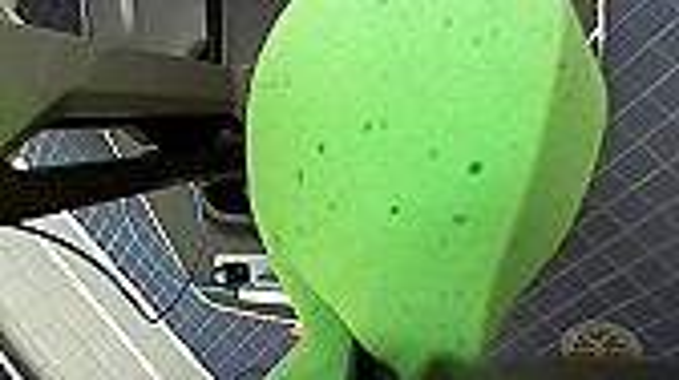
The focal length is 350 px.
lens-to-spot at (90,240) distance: 106.2 cm
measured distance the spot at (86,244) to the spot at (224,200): 84.0 cm
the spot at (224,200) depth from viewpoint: 46.6 cm
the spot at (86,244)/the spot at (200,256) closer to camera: the spot at (200,256)
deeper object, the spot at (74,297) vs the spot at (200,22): the spot at (74,297)
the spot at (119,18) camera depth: 50.4 cm
